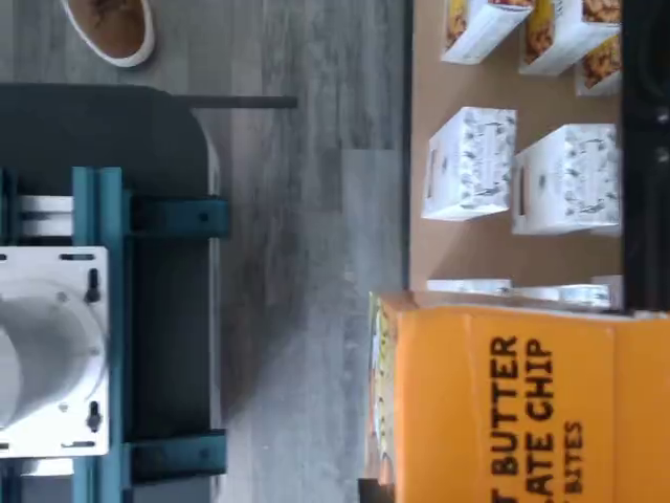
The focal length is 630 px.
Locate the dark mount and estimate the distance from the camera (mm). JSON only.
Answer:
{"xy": [135, 157], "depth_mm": 656}

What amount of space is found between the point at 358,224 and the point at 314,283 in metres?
0.119

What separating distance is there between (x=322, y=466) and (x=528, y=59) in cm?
69.9

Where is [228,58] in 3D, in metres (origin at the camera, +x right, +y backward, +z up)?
(-0.183, -1.010, 0.326)

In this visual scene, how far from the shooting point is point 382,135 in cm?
103.4

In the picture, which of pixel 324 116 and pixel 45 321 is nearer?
pixel 45 321

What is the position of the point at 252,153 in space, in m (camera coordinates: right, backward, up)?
(-0.145, -1.008, 0.175)

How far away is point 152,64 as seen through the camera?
0.998m

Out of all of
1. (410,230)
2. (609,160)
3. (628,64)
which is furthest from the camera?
(410,230)

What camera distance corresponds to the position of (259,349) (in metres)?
0.997

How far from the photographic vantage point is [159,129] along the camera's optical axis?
660mm

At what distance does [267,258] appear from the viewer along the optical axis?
39.55 inches

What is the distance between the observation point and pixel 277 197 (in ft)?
3.312

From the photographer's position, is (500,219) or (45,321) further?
(500,219)

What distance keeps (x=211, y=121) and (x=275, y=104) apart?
4.13 inches

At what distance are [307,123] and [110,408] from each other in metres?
0.578

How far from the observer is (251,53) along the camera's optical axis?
1.014 m

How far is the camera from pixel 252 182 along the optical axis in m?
1.006
